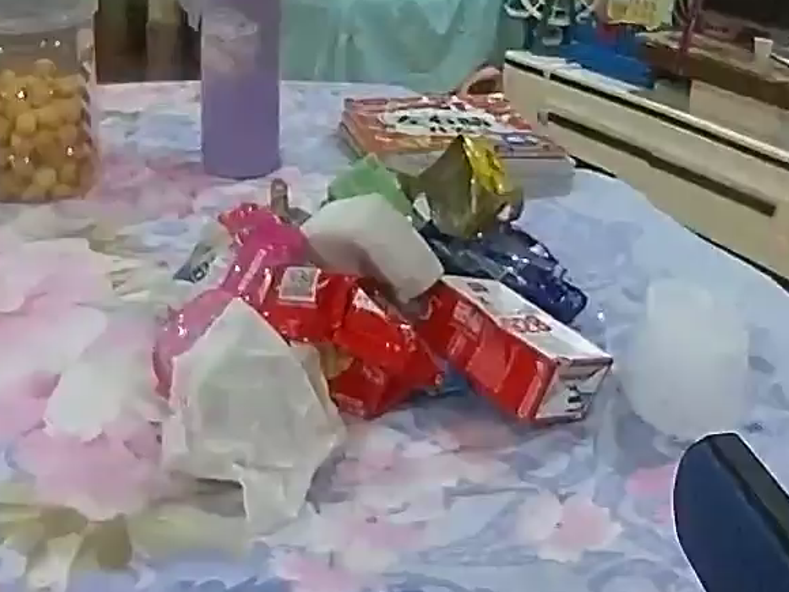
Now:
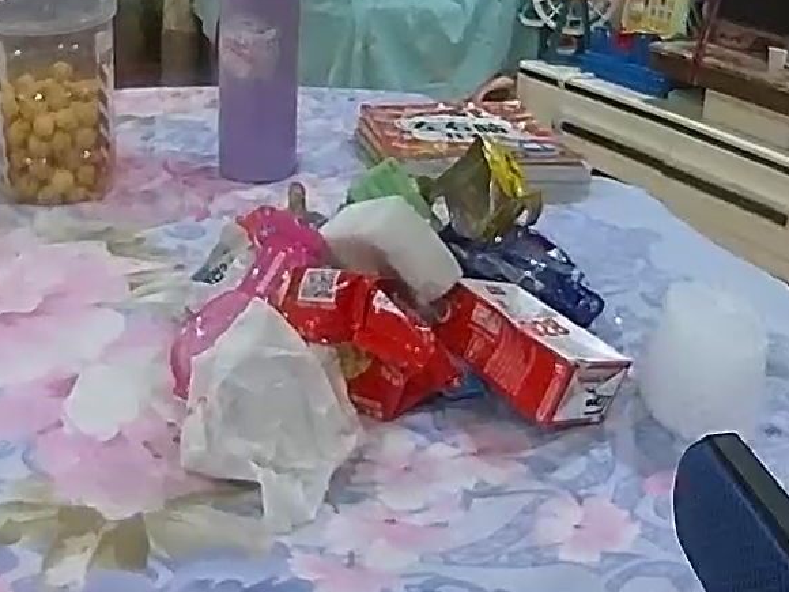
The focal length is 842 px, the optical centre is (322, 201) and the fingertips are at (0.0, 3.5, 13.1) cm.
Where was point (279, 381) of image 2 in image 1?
[259, 381]
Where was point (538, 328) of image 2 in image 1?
[519, 325]
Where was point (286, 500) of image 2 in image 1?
[267, 500]
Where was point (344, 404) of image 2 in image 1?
[325, 403]
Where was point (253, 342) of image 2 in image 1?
[234, 342]
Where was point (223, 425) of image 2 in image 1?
[204, 426]
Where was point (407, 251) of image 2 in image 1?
[388, 248]
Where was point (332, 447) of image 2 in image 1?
[313, 446]
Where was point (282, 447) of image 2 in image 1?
[262, 447]
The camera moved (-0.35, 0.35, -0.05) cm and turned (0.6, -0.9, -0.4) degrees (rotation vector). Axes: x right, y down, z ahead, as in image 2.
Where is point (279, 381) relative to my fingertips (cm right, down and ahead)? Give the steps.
In image 1: (259, 381)
Lens distortion: small
Corrected for the turn = (259, 381) rotated by (-0.6, 0.9, 0.4) degrees = (271, 390)
Disparity in y = 390 - 381 = 9 px, too small to triangulate
Estimated depth ~ 30.5 cm
Right of the camera = (x - centre x) * depth / focal length = (279 - 322) * 30.5 / 842 = -1.6 cm
Down from the camera = (y - centre y) * depth / focal length = (381 - 201) * 30.5 / 842 = 6.5 cm
From the fingertips = (right, down, depth) - fingertips = (-1.6, 6.5, 30.5) - (0.0, 3.5, 13.1) = (-1.6, 3.0, 17.4) cm
Between the fingers? no
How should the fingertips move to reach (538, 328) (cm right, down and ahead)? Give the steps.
In image 1: (519, 325)
Lens distortion: small
Corrected for the turn = (519, 325) rotated by (-0.6, 0.9, 0.4) degrees = (532, 336)
Disparity in y = 336 - 328 = 8 px, too small to triangulate
Estimated depth ~ 37.8 cm
Right of the camera ~ 10.0 cm
Down from the camera ~ 5.9 cm
From the fingertips = (right, down, depth) - fingertips = (10.0, 5.9, 37.8) - (0.0, 3.5, 13.1) = (10.0, 2.4, 24.7) cm
Between the fingers? no
